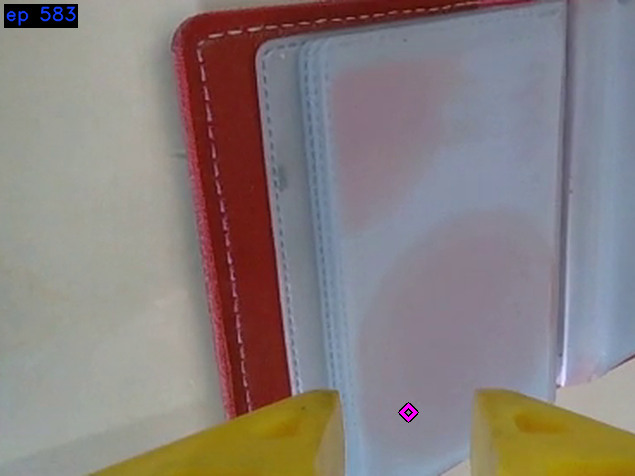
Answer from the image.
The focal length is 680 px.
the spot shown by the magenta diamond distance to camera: 13.6 cm
